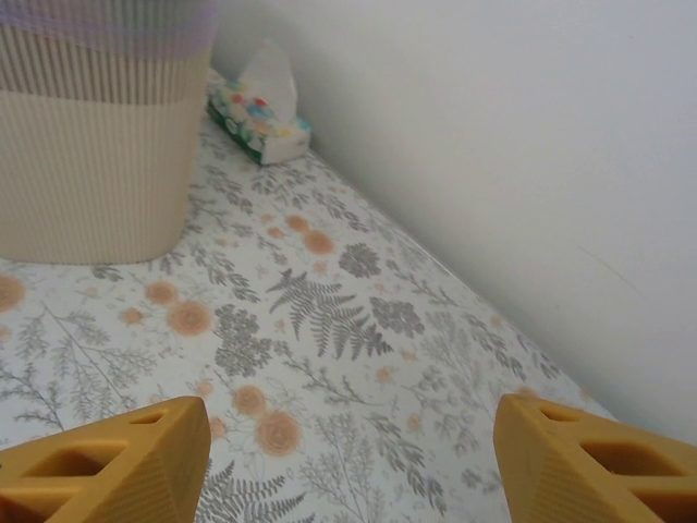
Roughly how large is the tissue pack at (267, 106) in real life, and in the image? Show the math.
Physical size ≈ 15.3 cm
Endpoints: (240, 76), (306, 151)
Size in pixels = √((306 − 240)² + (151 − 76)²) = 100 px
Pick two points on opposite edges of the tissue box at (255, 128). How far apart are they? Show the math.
Physical size ≈ 7.4 cm
Endpoints: (243, 149), (269, 106)
Size in pixels = √((269 − 243)² + (149 − 106)²) = 50 px
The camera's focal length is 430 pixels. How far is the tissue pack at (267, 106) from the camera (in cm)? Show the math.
Distance = focal length × physical size / size in pixels = 430 × 15.3 / 100 = 65.8 cm
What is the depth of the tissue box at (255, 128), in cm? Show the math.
Distance = focal length × physical size / size in pixels = 430 × 7.4 / 50 = 63.6 cm
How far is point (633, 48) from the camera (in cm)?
41.6
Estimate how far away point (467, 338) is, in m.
0.54
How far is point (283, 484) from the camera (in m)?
0.36
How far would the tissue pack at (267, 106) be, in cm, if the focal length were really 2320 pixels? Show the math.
Distance = focal length × physical size / size in pixels = 2320 × 15.3 / 100 = 355.0 cm
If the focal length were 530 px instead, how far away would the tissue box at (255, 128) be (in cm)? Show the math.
Distance = focal length × physical size / size in pixels = 530 × 7.4 / 50 = 78.4 cm
